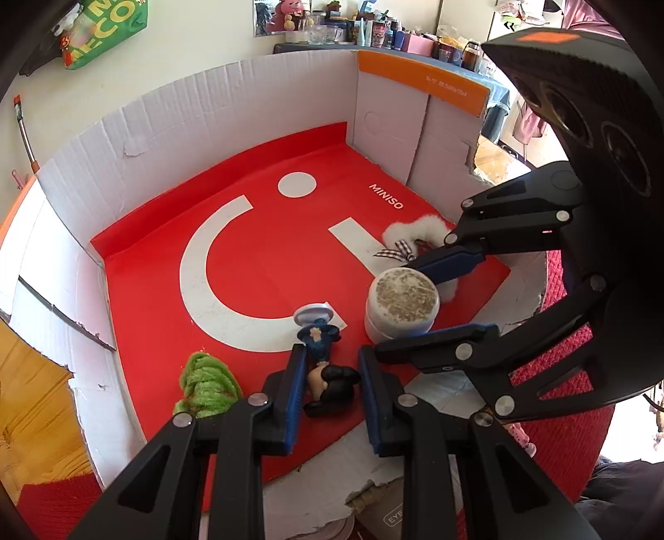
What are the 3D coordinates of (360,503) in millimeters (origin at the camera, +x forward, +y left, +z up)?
(65, -10, -74)

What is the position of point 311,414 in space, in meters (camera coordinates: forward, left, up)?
(0.098, 0.009, -0.053)

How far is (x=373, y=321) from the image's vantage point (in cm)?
11.7

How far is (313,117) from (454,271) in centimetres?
17.9

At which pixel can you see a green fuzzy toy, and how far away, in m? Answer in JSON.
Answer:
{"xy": [206, 384], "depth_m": 0.093}

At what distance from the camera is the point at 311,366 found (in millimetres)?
114

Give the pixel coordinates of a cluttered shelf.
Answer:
(372, 32)

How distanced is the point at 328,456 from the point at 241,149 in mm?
218

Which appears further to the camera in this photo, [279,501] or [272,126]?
[272,126]

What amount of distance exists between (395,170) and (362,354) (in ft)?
0.569

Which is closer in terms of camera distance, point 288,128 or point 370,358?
point 370,358

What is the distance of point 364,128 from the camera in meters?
0.209

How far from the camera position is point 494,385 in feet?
0.241

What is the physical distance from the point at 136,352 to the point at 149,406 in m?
0.037

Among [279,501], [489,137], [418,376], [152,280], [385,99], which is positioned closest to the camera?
[279,501]

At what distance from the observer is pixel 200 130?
0.143 meters

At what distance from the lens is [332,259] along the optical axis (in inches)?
6.43

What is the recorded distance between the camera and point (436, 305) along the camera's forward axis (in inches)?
4.37

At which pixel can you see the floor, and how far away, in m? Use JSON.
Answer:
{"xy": [277, 270], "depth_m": 0.157}

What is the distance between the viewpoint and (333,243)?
0.561 ft

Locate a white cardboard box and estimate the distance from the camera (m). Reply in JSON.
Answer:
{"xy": [216, 108], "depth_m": 0.138}

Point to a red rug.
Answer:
[562,450]
